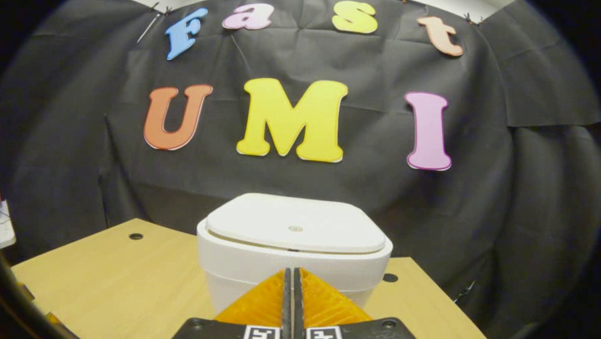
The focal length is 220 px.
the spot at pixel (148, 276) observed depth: 38 centimeters.
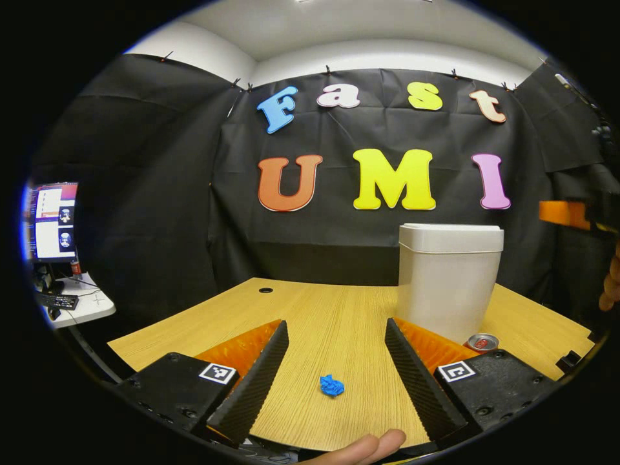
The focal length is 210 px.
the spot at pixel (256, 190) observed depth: 87 centimeters.
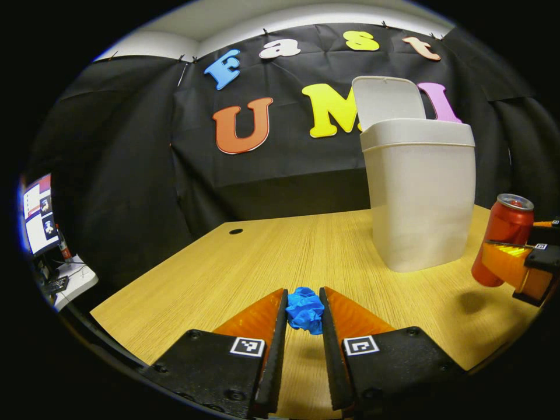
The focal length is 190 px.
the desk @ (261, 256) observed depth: 42 centimeters.
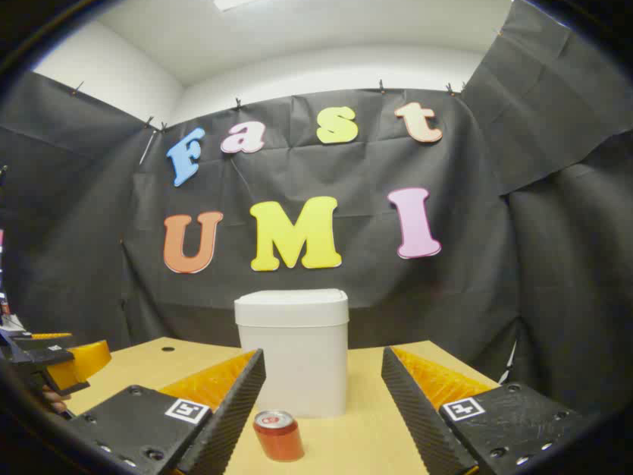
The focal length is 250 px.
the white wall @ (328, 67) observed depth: 129 centimeters.
